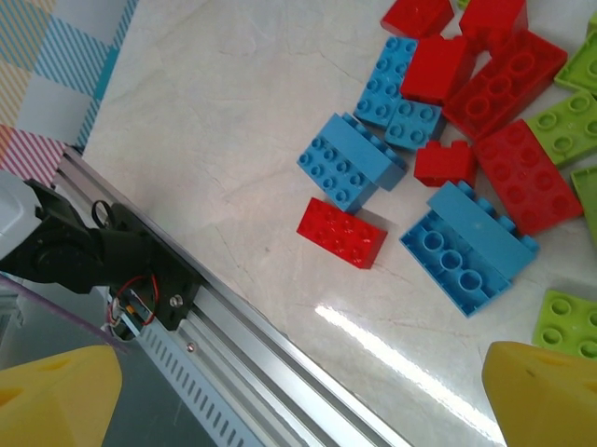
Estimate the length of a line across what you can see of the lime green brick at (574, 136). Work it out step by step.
Physical size: about 3.3 cm
Edges: (557, 104), (585, 156)
Size in the image = sqrt((585 - 557)^2 + (156 - 104)^2) = 59 px
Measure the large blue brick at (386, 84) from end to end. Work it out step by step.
Physical size: about 6.6 cm
Edges: (369, 123), (407, 38)
Size in the image = sqrt((407 - 369)^2 + (123 - 38)^2) = 93 px
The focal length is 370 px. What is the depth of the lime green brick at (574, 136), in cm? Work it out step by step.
Depth = focal length * physical size / size in the image = 370 * 3.3 / 59 = 20.7 cm
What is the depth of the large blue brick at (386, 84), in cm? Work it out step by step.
Depth = focal length * physical size / size in the image = 370 * 6.6 / 93 = 26.3 cm
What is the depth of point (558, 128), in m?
0.20
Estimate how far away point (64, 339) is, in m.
0.53
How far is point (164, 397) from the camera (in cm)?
38.7
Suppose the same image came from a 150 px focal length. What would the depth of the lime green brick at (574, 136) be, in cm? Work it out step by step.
Depth = focal length * physical size / size in the image = 150 * 3.3 / 59 = 8.4 cm
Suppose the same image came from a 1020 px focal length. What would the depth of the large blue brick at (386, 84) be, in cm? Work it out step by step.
Depth = focal length * physical size / size in the image = 1020 * 6.6 / 93 = 72.4 cm
